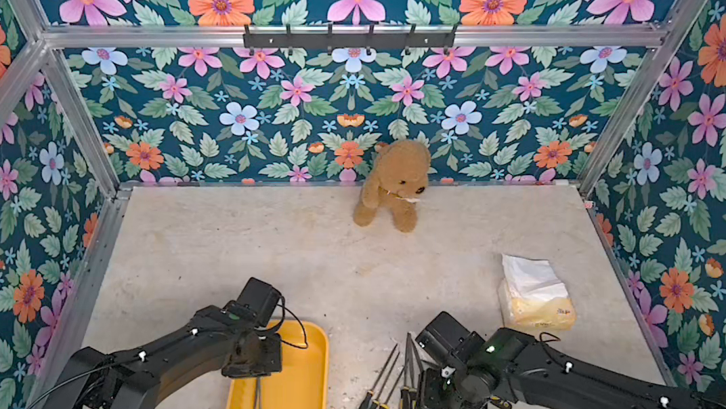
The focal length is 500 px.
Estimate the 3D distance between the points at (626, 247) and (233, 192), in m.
0.920
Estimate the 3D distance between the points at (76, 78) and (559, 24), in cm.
97.8
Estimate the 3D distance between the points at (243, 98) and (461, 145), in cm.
52.3
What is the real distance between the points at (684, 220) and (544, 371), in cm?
60.4
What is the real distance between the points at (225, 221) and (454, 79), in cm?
59.8
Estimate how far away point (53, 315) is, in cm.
103.3
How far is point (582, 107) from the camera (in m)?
1.096
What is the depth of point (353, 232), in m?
1.141
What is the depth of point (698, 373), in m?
0.911
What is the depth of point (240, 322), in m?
0.683
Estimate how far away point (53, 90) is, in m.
1.021
